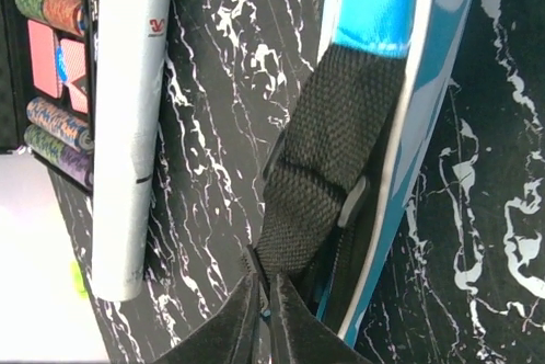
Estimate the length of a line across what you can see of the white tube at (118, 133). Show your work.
Actual span ~ 6.4 cm
Endpoints: (96, 131), (155, 137)
Span in pixels = sqrt((155 - 96)**2 + (137 - 131)**2) = 59 px
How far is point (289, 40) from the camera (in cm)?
38.6
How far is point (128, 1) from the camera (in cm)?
42.9
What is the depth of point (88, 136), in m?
0.597
